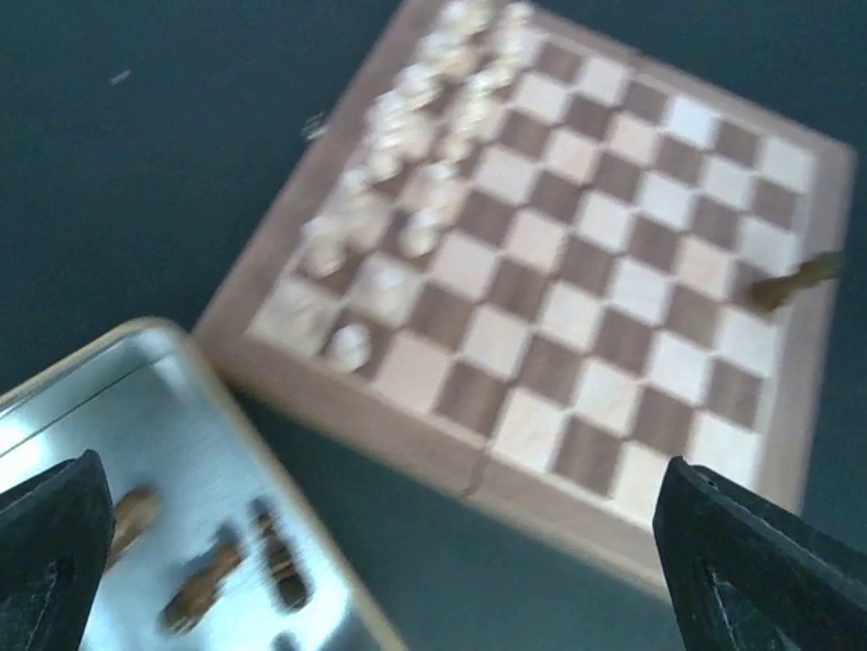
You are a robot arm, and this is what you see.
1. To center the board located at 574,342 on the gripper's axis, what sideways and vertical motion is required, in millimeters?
Right: 90 mm and down: 78 mm.
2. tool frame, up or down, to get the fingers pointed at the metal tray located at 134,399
Down.
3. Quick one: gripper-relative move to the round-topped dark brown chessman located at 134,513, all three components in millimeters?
Left: 106 mm, down: 120 mm and forward: 109 mm.
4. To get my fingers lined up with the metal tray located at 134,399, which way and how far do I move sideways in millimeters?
Left: 120 mm.
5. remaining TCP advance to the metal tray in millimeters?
157 mm.
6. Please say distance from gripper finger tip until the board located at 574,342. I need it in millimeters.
217 mm.
